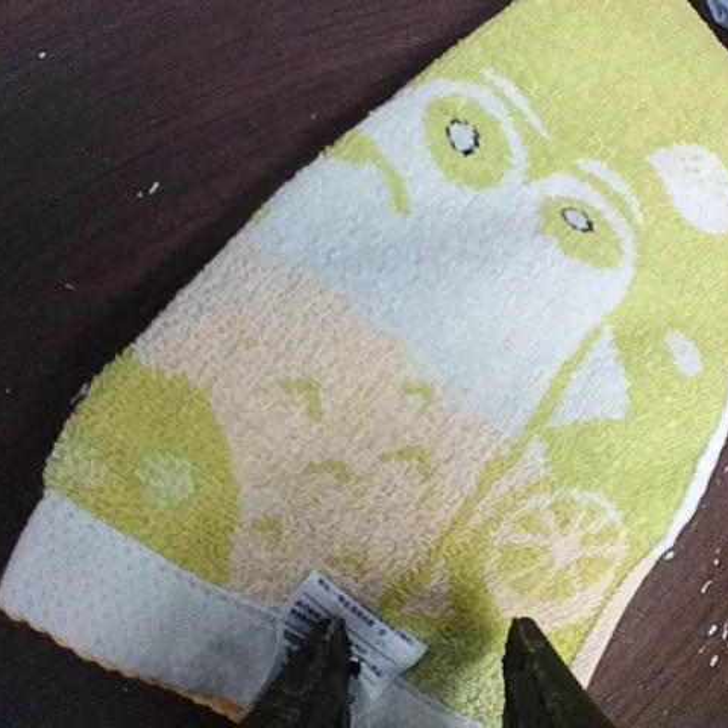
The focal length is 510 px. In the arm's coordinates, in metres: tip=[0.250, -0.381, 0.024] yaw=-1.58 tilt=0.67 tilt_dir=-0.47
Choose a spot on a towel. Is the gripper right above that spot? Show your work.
Towel: at (445, 387)
Going straight down, the gripper lands at: (412, 631)
Error right in the picture ≈ 0.005 m
Error up in the picture ≈ 0.052 m
Picture right, in the arm's axes = (cos(yaw), sin(yaw)) = (cos(-1.58), sin(-1.58)) = (-0.009, -1.000)
Picture up, in the arm's axes = (-sin(yaw), cos(yaw)) = (1.000, -0.009)
Move = error right × picture right + error up × picture up = 0.005 × (-0.009, -1.000) + 0.052 × (1.000, -0.009) = (0.052, -0.005) m
New position = tip + move = (0.250, -0.381) + (0.052, -0.005) = (0.302, -0.386) m
Length of the move = √(0.052² + (-0.005)²) = 0.052 m
Lined up (within 0.02 m)? 0.052 ≥ 0.02, so no
